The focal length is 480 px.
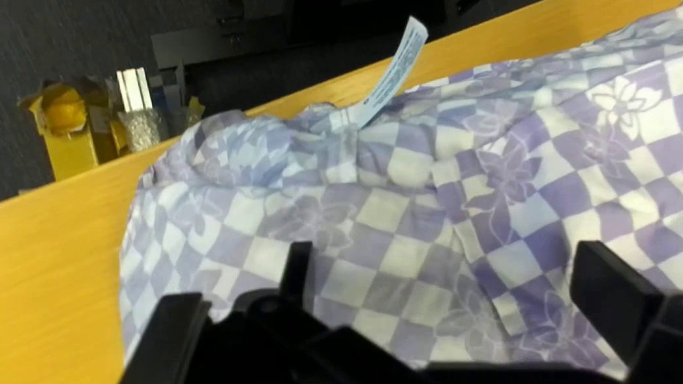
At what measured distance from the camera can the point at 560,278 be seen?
169 millimetres

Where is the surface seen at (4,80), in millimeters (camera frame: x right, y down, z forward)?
(-671, -222, 992)

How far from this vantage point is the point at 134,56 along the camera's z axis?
40.17 inches

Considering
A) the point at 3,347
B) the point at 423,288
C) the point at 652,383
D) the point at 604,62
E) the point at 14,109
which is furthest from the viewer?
the point at 14,109

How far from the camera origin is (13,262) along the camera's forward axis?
1.072 feet

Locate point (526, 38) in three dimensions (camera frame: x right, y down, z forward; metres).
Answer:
(0.142, -0.117, 0.366)

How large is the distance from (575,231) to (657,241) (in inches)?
1.30

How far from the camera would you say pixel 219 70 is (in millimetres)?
1040

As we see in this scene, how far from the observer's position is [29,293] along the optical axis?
1.078ft

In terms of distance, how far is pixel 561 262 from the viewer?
170 millimetres

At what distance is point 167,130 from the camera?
2.442 ft

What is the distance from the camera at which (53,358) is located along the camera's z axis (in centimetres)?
33.1

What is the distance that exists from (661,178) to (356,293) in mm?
130

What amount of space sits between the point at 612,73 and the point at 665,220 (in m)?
0.063

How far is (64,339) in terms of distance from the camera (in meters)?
0.332

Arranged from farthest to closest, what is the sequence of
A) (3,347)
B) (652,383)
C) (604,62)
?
1. (3,347)
2. (604,62)
3. (652,383)

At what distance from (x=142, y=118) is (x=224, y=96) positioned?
32.2cm

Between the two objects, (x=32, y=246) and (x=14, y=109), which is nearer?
(x=32, y=246)

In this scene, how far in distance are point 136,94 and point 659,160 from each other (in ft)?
2.400

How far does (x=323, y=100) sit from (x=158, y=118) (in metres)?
0.480

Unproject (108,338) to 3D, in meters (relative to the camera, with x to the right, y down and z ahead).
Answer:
(-0.161, 0.102, 0.335)

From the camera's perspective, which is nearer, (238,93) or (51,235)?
(51,235)

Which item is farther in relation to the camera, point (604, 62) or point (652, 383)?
point (604, 62)
